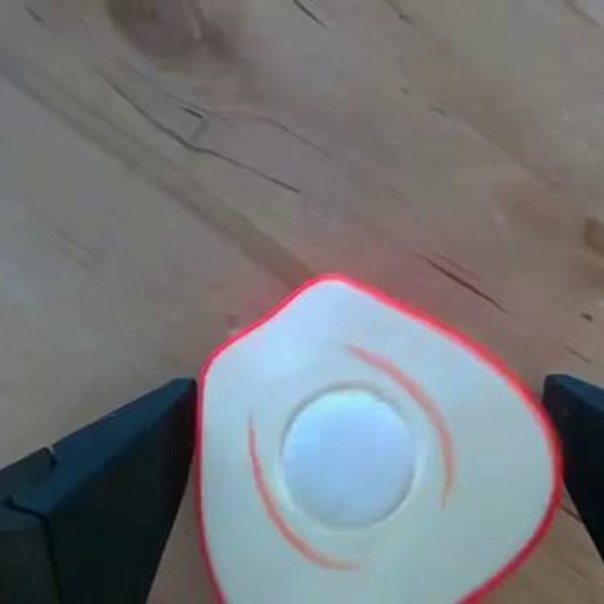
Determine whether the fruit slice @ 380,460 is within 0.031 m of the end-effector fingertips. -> yes
